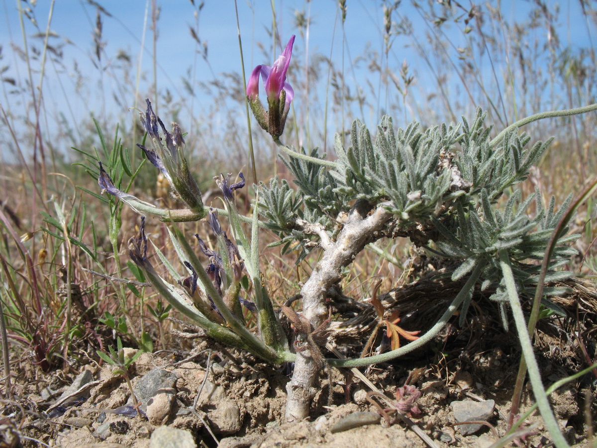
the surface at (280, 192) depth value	16.5 centimeters.
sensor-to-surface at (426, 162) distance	14.4 centimeters.
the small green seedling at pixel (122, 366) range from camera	15.9 centimeters.
